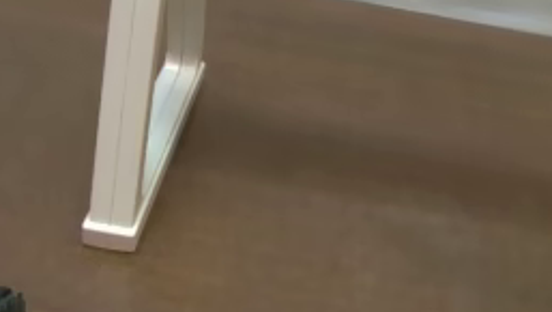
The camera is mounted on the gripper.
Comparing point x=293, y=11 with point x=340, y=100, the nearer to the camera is point x=340, y=100.
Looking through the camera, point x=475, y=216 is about 0.394 meters away.
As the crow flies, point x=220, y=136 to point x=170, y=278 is 0.114 meters.
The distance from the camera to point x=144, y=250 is 0.341 meters.
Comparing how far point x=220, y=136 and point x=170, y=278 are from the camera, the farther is point x=220, y=136.
